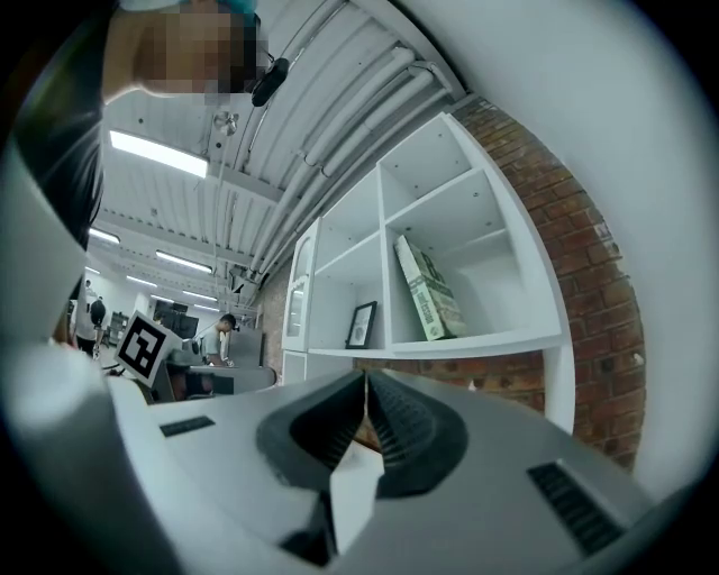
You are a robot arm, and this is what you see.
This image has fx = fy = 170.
Tell me the distance between the camera and the spot at 288,204.
Answer: 144.1 cm
Please report the distance between the lens and the spot at 354,248.
Answer: 53.0 cm
Depth to the book @ 428,291, please.
Answer: 31.5 cm
Please verify whether the lens is less than 300 cm from the spot at 234,174. True or false?
Answer: true
